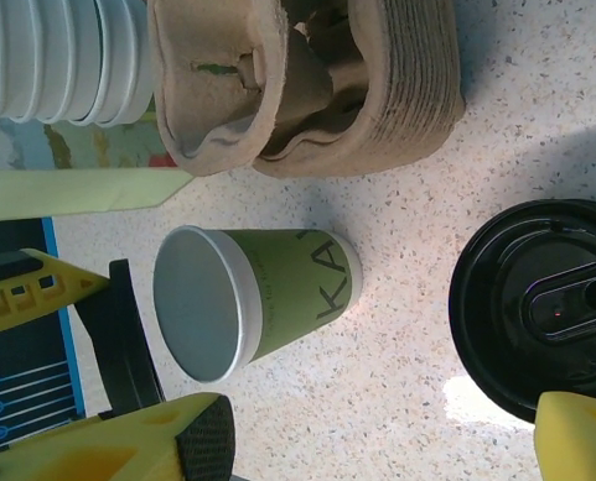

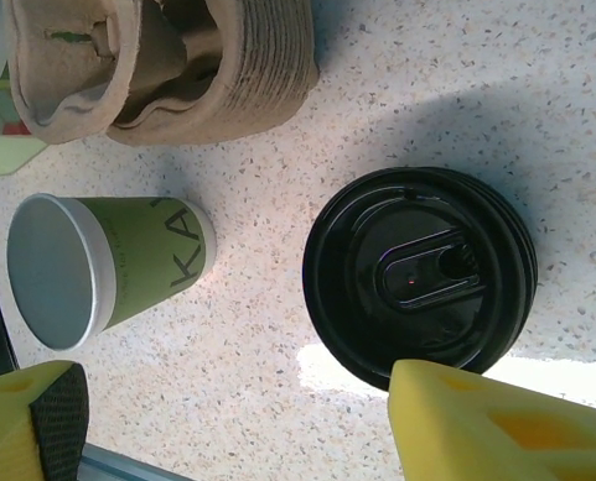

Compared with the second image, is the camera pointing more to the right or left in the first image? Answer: left
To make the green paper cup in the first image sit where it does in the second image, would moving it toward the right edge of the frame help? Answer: no
